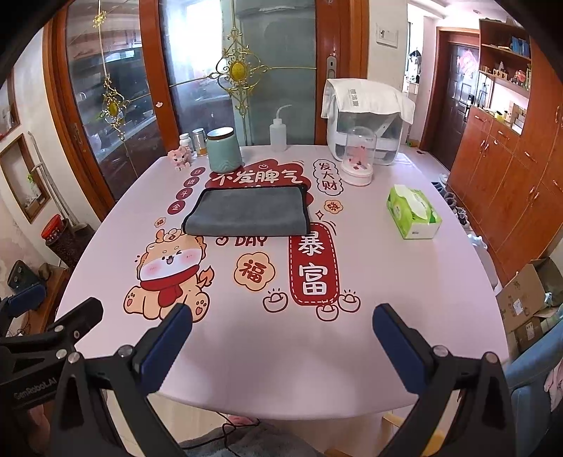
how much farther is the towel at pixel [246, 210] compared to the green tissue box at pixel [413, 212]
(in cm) 10 centimetres
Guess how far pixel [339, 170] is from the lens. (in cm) 67 centimetres
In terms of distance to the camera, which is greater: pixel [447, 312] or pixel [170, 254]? pixel [170, 254]
